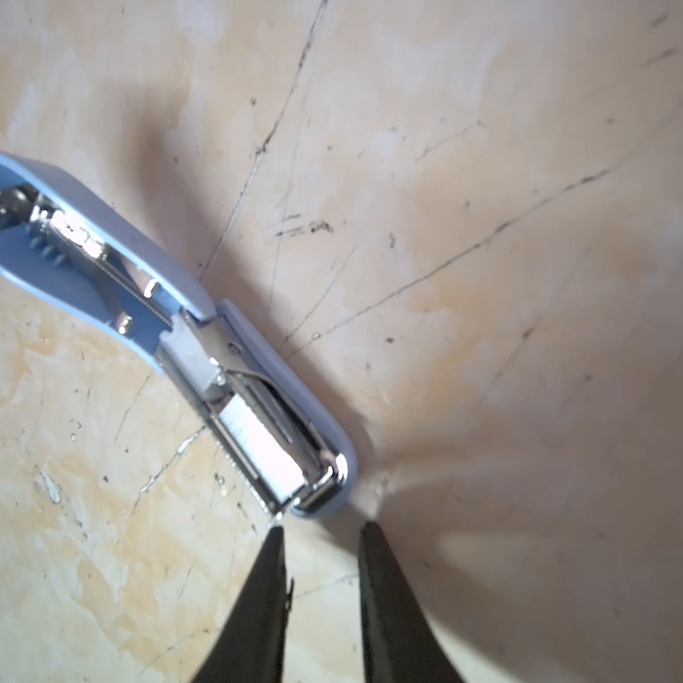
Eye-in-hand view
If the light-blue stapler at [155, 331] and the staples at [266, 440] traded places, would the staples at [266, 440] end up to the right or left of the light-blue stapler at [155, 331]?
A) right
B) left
B

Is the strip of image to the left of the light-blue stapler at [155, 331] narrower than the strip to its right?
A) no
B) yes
B

